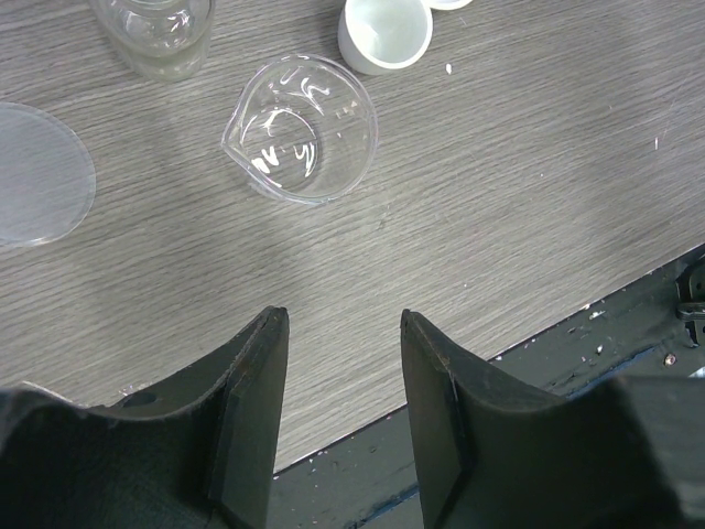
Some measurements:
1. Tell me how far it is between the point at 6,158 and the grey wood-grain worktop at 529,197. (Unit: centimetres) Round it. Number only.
29
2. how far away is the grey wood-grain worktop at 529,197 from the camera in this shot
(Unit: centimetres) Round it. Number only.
29
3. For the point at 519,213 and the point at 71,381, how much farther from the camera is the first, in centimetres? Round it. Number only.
8
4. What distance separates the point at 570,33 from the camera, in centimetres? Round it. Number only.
29
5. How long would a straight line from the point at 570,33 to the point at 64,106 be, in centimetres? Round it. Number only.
30
